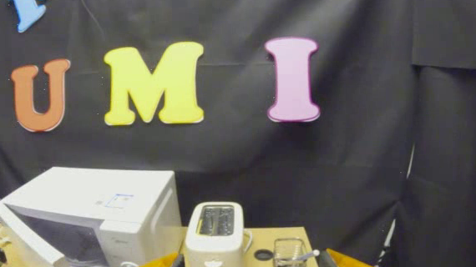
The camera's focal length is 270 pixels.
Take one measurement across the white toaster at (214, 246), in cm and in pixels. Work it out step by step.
True span ≈ 14.2 cm
Endpoints: (185, 246), (249, 246)
Span in pixels = 249 - 185 = 64 px
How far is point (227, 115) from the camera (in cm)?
87.2
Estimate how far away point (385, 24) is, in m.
0.736
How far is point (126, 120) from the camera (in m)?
0.885
